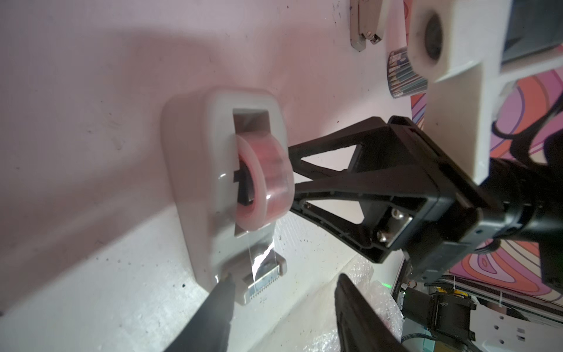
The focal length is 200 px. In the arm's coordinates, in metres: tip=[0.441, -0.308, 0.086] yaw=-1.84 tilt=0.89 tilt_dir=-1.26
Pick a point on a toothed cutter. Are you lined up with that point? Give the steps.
Toothed cutter: at (262, 284)
Where the gripper would land, going straight down: (240, 260)
Offset right in the picture ~ 0.010 m
Offset up in the picture ~ -0.015 m
Picture right, in the arm's axes = (cos(yaw), sin(yaw)) = (cos(-1.84), sin(-1.84)) = (-0.266, -0.964)
Picture up, in the arm's axes = (-sin(yaw), cos(yaw)) = (0.964, -0.266)
Move = offset right * picture right + offset up * picture up = 0.010 * (-0.266, -0.964) + (-0.015) * (0.964, -0.266) = (-0.017, -0.006) m
New position = tip + move = (0.441, -0.308) + (-0.017, -0.006) = (0.424, -0.314) m
Length of the move = sqrt((-0.017)**2 + (-0.006)**2) = 0.018 m
Lined up (within 0.02 m)? 0.018 < 0.02, so yes
